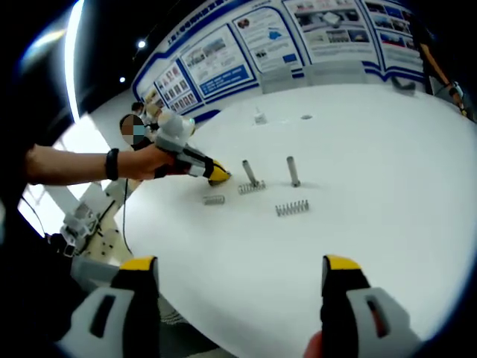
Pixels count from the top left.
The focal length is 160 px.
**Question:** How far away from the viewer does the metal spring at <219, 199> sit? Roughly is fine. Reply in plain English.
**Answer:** Around 32cm.

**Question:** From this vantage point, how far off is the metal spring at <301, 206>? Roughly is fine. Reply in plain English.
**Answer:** Estimated at 22cm.

